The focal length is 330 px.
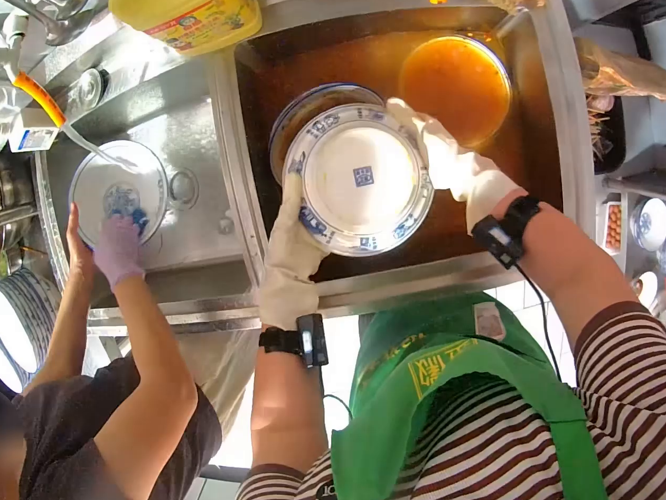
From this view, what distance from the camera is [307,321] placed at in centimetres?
42.5

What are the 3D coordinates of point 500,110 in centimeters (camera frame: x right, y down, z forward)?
(33.3, -28.0, 54.8)

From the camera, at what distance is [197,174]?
0.759m

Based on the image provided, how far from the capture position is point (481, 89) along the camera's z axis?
53.6 centimetres

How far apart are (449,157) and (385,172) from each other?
10.0 cm

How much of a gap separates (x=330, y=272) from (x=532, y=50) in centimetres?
60.1

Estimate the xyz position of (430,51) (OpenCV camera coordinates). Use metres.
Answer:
(0.177, -0.378, 0.517)

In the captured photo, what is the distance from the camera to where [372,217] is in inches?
17.62

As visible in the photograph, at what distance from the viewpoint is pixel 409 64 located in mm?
535

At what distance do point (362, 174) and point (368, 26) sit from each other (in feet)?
1.100

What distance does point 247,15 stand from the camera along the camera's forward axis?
1.169ft

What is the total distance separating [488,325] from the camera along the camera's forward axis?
0.548m

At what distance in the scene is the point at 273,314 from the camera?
444mm

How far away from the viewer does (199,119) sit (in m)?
0.712

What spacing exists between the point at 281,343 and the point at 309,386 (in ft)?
0.225

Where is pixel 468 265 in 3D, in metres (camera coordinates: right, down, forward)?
(0.268, 0.034, 0.607)

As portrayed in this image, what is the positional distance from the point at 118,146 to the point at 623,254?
1959mm
